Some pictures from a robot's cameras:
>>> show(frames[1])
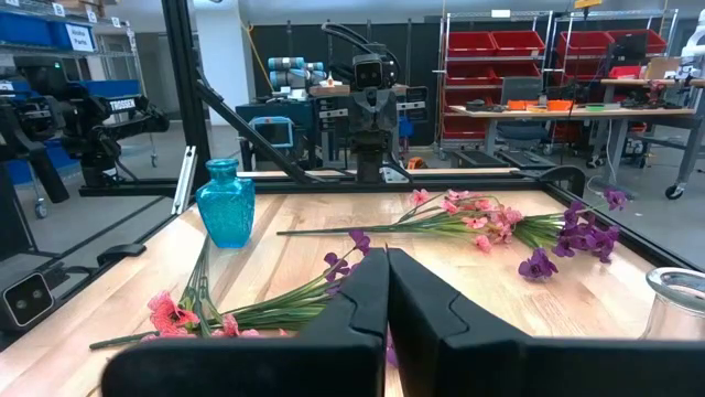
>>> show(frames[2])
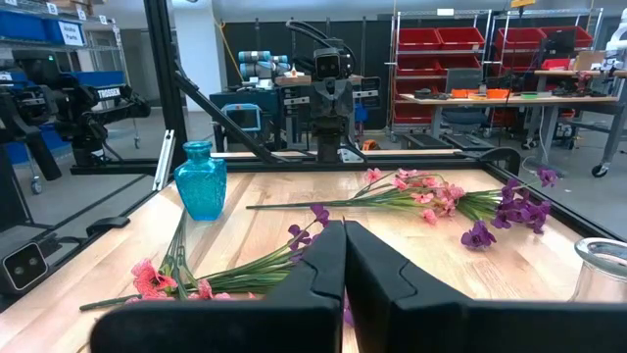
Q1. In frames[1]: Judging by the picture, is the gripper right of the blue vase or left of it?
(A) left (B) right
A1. (B)

